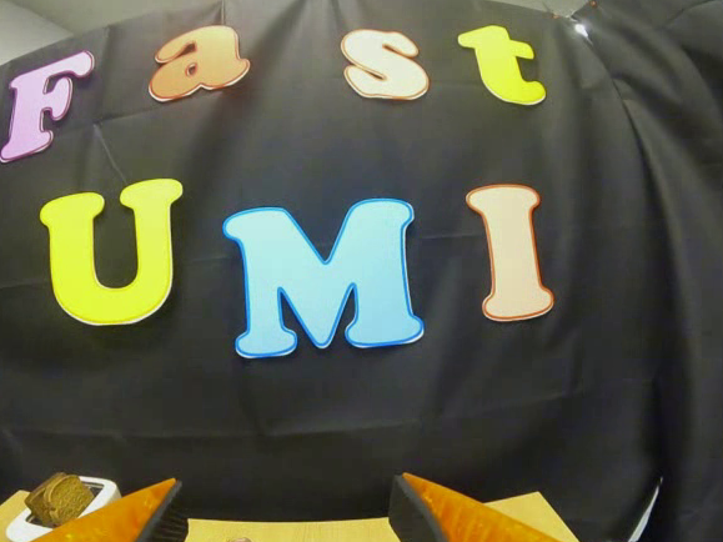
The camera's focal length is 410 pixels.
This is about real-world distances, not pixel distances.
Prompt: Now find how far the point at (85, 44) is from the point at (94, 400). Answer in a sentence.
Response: The vector from the point at (94, 400) to the point at (85, 44) has a length of 98.3 centimeters.

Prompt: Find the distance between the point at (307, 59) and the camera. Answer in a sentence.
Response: From the viewpoint of this photo, the point at (307, 59) is 78.2 centimeters away.

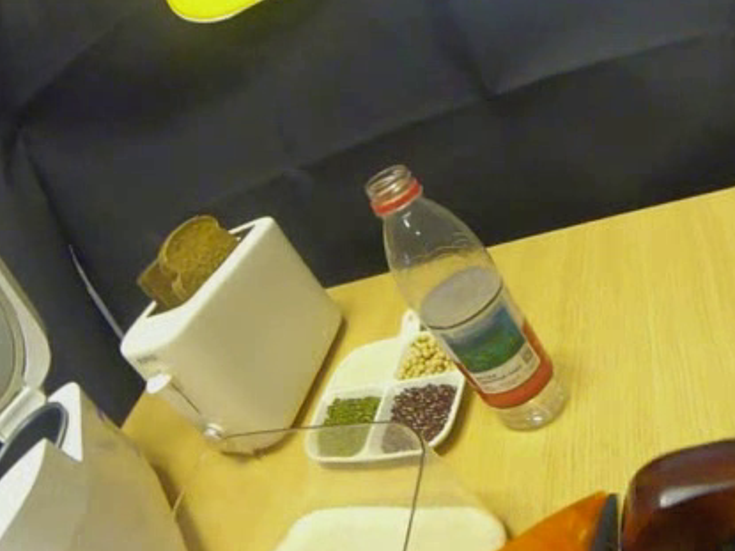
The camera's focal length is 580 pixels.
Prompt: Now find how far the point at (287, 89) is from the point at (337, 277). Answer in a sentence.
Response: The vector from the point at (337, 277) to the point at (287, 89) has a length of 31.3 centimeters.

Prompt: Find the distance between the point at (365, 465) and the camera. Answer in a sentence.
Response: From the viewpoint of this photo, the point at (365, 465) is 41.0 centimeters away.

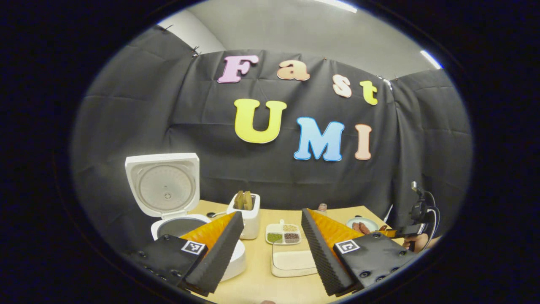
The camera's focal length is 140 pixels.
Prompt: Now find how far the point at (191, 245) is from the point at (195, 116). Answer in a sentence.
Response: The vector from the point at (195, 116) to the point at (191, 245) has a length of 103.4 centimeters.

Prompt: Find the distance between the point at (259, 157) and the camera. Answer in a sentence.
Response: From the viewpoint of this photo, the point at (259, 157) is 93.7 centimeters away.

